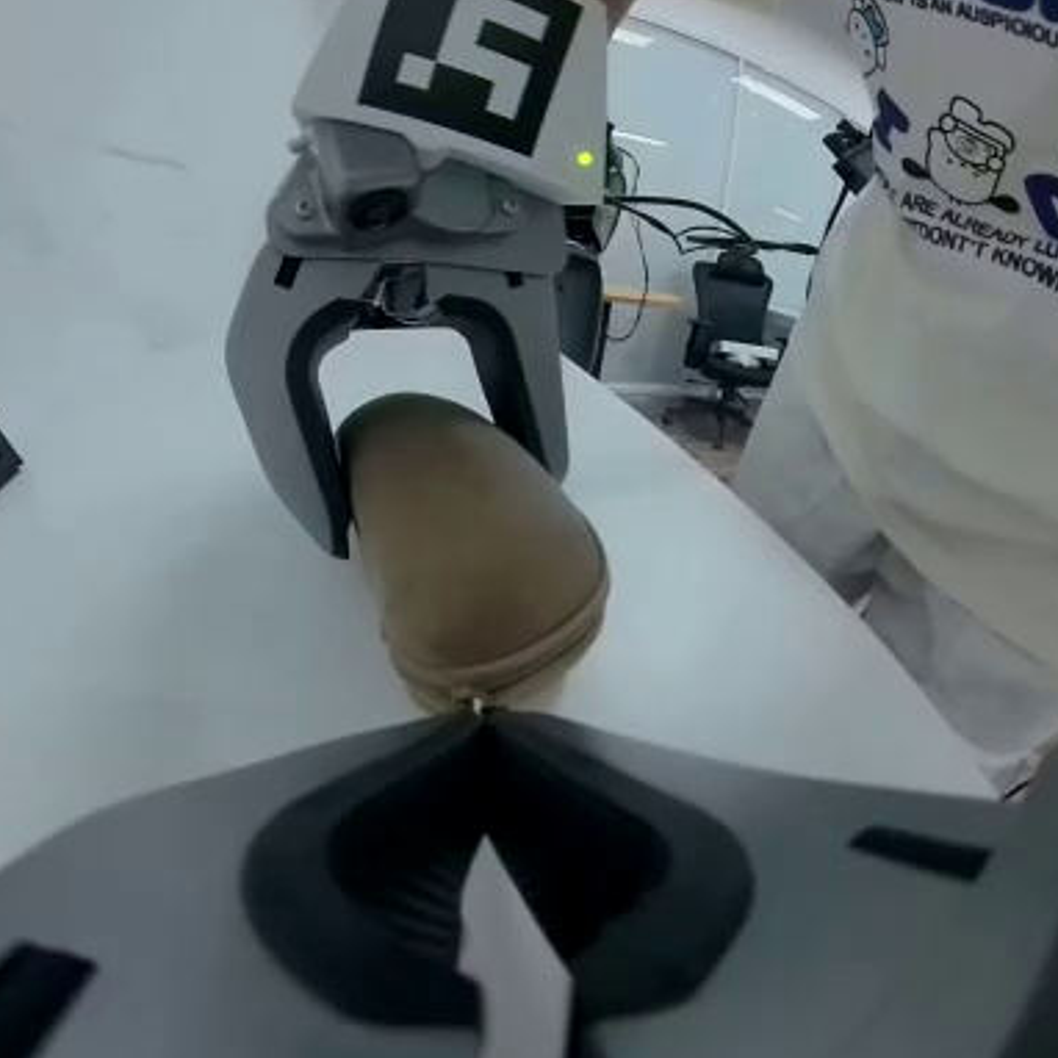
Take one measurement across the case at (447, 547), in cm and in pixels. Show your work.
Physical span: about 6.3 cm
Edges: (368, 575), (572, 504)
Span in pixels = sqrt((572 - 368)^2 + (575 - 504)^2) = 216 px
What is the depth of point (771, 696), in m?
0.130
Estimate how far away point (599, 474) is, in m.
0.252
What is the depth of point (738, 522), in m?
0.217
